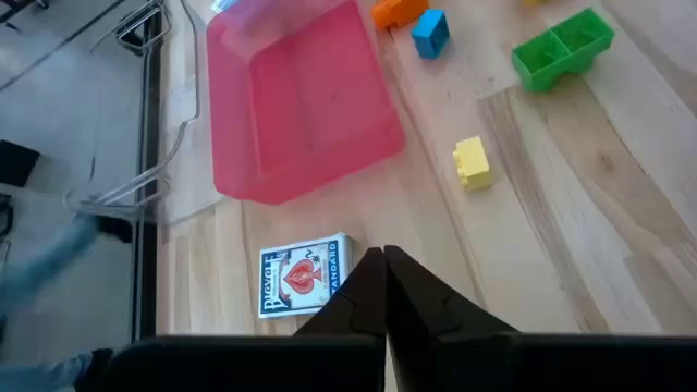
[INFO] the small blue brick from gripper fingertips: 29.0 cm
